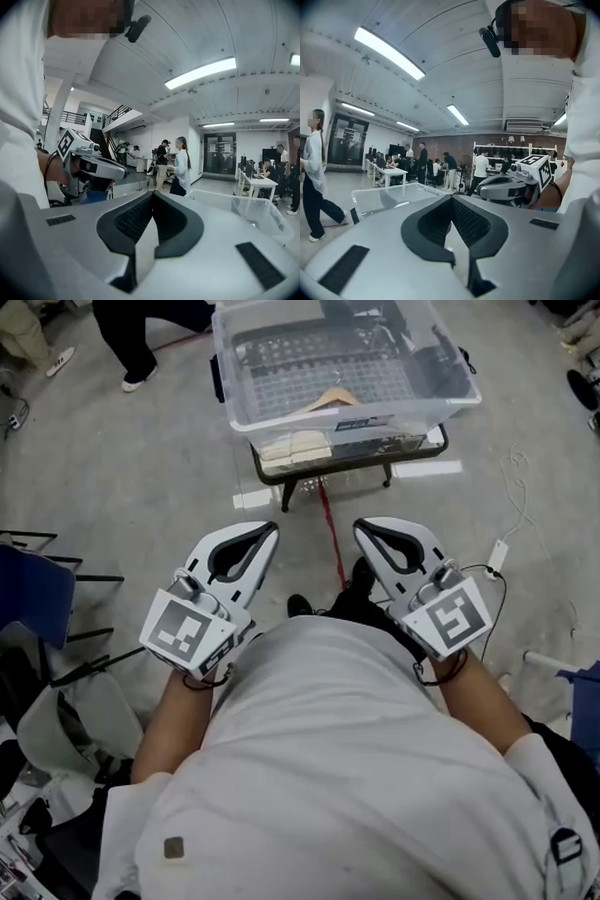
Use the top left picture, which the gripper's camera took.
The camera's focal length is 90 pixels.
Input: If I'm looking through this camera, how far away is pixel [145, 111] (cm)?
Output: I'd estimate 287.9 centimeters.
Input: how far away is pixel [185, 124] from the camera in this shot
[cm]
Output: It's about 306.3 centimeters away.
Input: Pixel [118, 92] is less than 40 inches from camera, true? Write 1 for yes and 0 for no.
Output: 0
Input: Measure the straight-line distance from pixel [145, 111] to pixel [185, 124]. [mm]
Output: 1541 millimeters or so.
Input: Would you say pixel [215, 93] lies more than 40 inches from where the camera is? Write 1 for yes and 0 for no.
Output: 1
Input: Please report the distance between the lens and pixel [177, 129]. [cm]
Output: Roughly 327.7 centimeters from the viewpoint.
